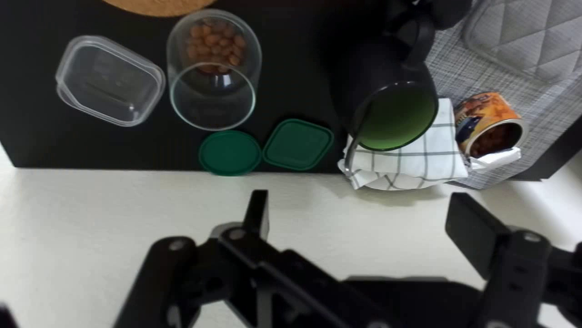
From where this photo was taken, how far away is the checked cloth located at column 414, row 159?
(a) 926 mm
(b) 451 mm
b

What depth would a depth sensor at the camera report for the surface at column 335, row 130?
(a) 477 mm
(b) 339 mm
a

Depth difference? the surface at column 453, row 164 vs. the surface at column 415, row 127.
(a) 46 mm
(b) 100 mm
b

Given the surface at column 155, row 286 and the surface at column 335, row 257, return the one farther from the camera.
(a) the surface at column 335, row 257
(b) the surface at column 155, row 286
a

How far are the checked cloth located at column 414, row 159 and the surface at column 82, row 198 from each other?
(a) 1494 mm
(b) 995 mm
(c) 662 mm
(d) 441 mm
d

